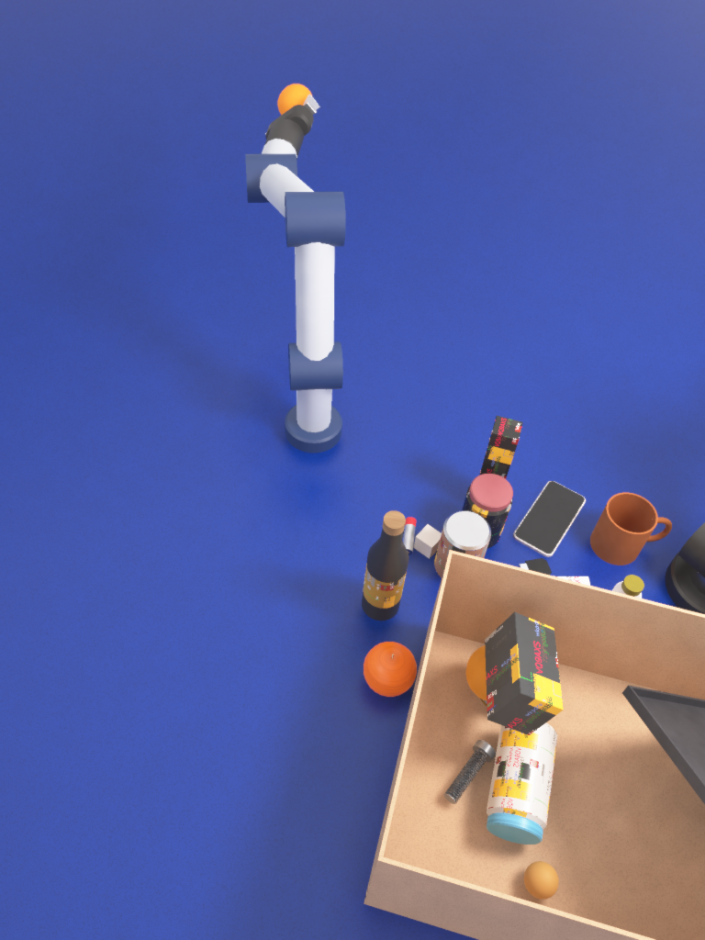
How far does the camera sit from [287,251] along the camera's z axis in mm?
1830

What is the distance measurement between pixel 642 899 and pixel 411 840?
0.299 m

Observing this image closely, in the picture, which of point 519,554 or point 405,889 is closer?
point 405,889

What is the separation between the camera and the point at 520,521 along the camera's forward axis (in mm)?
1398

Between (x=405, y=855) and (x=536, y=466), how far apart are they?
710 millimetres

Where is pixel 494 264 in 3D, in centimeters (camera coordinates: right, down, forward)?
(32.1, -46.4, 184.1)

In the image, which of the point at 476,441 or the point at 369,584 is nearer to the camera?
the point at 369,584

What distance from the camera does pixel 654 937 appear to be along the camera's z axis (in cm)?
100.9

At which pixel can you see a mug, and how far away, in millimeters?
(631,519), 1372 millimeters

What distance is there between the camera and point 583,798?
1.110m

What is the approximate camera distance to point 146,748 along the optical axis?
1122 millimetres

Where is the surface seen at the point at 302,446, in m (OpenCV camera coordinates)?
(-0.089, -0.042, 1.454)

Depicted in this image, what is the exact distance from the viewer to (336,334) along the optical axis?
1.667 m

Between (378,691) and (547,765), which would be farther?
(378,691)

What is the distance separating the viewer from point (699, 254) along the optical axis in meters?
1.909

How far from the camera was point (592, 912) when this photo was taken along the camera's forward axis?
1.023 meters

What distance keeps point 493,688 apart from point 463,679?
16.1 centimetres

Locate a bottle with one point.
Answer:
[386,570]

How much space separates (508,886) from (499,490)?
557 millimetres
